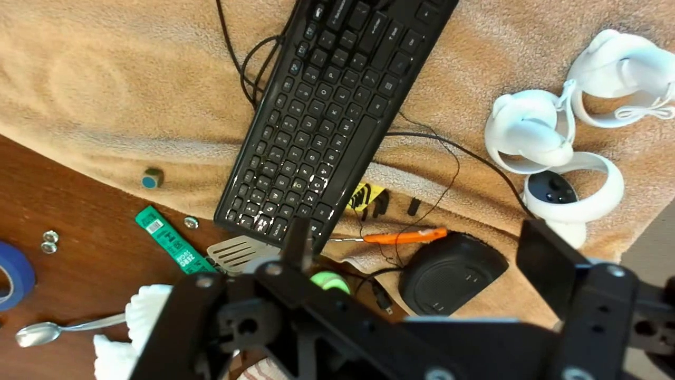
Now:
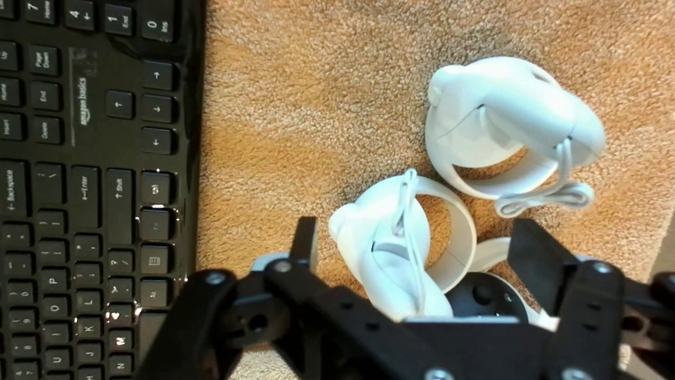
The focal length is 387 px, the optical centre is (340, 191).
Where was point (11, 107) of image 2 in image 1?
out of view
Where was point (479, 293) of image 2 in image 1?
[554, 182]
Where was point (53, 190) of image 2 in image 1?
[359, 21]
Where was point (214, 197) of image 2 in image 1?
[428, 62]
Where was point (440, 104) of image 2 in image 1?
[595, 52]
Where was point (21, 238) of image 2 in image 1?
[328, 43]
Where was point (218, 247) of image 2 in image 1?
[412, 95]
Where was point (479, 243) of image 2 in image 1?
hidden
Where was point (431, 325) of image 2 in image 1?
on the gripper
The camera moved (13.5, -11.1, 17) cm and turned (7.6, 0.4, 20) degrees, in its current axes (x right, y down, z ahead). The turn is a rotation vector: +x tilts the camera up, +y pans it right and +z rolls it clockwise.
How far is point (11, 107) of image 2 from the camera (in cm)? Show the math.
Same point in image 1: out of view, so can't triangulate
Depth ~ 21.5 cm
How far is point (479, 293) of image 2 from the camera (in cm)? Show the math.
Same point in image 1: (554, 182)
Lens distortion: small
Without the rotation = (554, 182) rotated by (-7.6, -0.4, -20) degrees = (542, 161)
Disparity in y = 161 - 293 = -132 px
Pixels from centre = 161 - 191 = -30 px
Depth = (focal length * move down - pixels from centre * move ahead) / disparity = (387 * (-11.1) - (-30) * 17) / (-132) = (-4295.7 - (-510)) / (-132) = -3785.7 / (-132) = 28.7 cm
